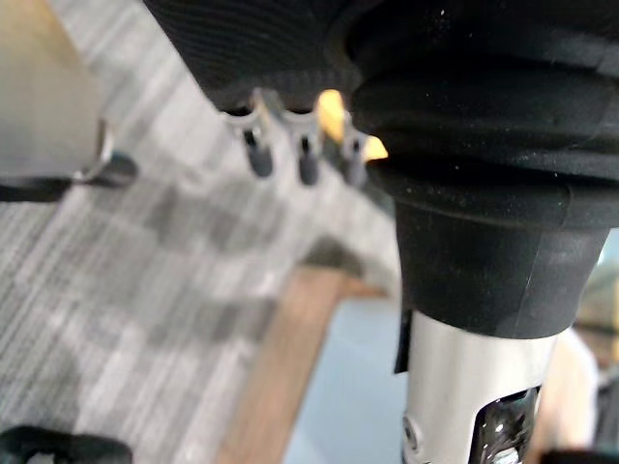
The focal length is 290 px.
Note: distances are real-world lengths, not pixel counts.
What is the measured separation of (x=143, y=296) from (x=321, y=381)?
32.6 centimetres

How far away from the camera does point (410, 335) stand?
64mm

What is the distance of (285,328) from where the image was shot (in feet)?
1.842

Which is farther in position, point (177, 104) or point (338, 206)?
point (338, 206)

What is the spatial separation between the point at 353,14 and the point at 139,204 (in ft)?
1.759

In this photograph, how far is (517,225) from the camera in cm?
4.5

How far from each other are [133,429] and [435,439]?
1.938ft

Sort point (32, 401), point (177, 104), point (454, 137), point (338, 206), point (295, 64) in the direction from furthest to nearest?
point (338, 206)
point (177, 104)
point (32, 401)
point (295, 64)
point (454, 137)

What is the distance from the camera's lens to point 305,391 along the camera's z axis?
0.467 metres

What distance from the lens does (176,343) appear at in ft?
1.686

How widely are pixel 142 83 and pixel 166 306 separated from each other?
0.384m

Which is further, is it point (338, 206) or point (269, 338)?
point (338, 206)

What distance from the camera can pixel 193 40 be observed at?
6.4 centimetres

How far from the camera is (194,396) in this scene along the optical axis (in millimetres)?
530

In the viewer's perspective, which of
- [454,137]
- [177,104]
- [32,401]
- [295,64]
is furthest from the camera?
[177,104]

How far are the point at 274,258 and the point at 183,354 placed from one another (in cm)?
24.2

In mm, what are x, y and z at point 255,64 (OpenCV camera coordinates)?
(-16, -43, 72)

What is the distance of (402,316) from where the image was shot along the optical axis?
66 mm

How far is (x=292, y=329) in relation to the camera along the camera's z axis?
0.546 m

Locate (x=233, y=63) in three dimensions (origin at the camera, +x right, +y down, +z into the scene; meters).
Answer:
(-0.021, -0.044, 0.071)

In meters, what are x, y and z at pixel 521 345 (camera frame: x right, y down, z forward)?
(0.037, 0.019, 0.053)

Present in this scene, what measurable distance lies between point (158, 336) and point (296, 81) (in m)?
0.540
